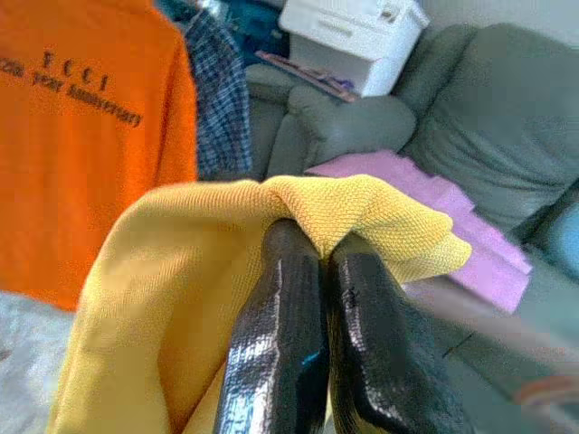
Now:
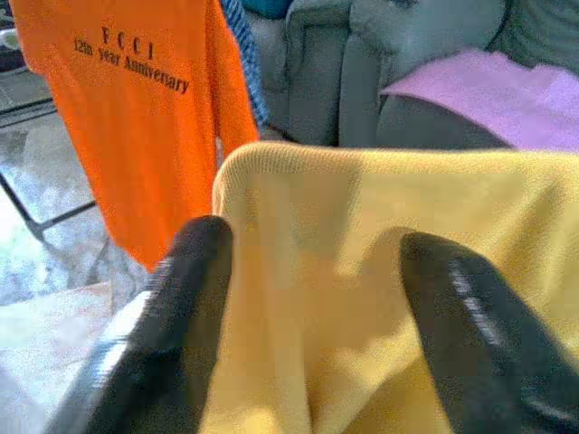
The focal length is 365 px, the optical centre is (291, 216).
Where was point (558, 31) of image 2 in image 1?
[452, 153]
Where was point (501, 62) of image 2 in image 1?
[409, 167]
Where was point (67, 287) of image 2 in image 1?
out of view
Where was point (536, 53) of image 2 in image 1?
[436, 166]
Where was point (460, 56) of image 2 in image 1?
[377, 154]
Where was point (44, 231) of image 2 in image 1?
out of view
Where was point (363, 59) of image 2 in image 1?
[294, 137]
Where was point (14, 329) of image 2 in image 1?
out of view
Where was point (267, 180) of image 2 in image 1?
moved
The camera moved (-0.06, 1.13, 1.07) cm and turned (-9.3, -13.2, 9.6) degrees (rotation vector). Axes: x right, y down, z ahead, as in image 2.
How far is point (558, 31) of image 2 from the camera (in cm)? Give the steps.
Match in image 1: (452, 153)
Lens distortion: small
Without the rotation = (452, 153) rotated by (9.3, 13.2, -9.6) degrees = (557, 35)
Shift in y = 35 - 31 = 4 px, too small to triangulate
Depth: about 100.5 cm
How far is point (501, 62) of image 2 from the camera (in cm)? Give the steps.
Match in image 1: (409, 167)
Lens distortion: small
Without the rotation = (409, 167) rotated by (9.3, 13.2, -9.6) degrees = (502, 65)
Shift in y = 65 - 62 = 3 px, too small to triangulate
Depth: about 103.4 cm
